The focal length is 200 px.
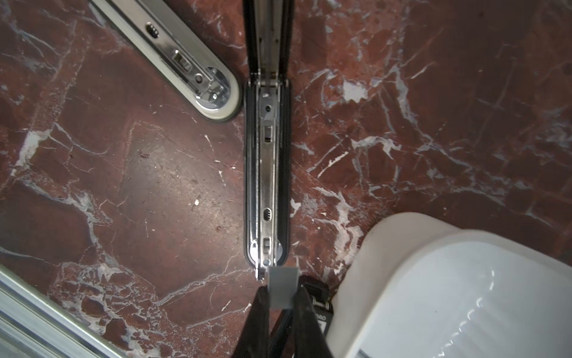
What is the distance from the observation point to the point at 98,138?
0.17 meters

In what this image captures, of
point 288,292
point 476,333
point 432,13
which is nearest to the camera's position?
point 288,292

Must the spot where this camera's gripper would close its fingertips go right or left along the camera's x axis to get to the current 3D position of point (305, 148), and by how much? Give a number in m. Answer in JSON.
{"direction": "right", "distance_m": 0.023}

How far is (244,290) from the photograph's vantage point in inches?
7.95

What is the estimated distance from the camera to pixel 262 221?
154mm

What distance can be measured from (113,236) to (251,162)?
149 millimetres

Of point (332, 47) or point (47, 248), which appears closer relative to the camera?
point (332, 47)

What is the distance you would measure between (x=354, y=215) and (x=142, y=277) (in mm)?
211

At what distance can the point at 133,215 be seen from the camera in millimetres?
182

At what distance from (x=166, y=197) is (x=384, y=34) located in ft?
0.71

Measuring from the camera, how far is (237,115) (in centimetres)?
16.5

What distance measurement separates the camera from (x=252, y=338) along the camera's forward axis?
0.06 m

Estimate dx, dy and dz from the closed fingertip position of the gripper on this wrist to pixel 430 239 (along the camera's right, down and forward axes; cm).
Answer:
(9.4, -1.7, 2.9)

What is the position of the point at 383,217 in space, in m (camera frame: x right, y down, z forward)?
(0.098, 0.032, 0.187)

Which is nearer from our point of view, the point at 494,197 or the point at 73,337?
the point at 494,197

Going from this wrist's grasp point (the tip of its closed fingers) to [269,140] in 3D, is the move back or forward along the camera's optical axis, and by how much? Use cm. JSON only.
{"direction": "forward", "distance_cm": 5.1}

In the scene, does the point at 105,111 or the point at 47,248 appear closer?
the point at 105,111

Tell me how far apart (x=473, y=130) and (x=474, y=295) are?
0.15 metres

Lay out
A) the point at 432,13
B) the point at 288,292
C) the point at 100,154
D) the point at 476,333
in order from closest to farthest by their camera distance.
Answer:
1. the point at 288,292
2. the point at 432,13
3. the point at 100,154
4. the point at 476,333

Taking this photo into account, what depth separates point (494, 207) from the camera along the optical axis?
0.18m

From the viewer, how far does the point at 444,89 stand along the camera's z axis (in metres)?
0.16

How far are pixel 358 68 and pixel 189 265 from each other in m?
0.22

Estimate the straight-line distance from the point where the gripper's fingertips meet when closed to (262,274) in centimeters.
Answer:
7.5

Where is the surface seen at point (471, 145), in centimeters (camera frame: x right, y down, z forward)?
(16.5, -2.8, 17.2)

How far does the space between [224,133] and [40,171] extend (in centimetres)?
16.2

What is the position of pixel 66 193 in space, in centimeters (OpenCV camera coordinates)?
(-18.6, 1.0, 17.7)

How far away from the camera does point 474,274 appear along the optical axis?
19.7 centimetres
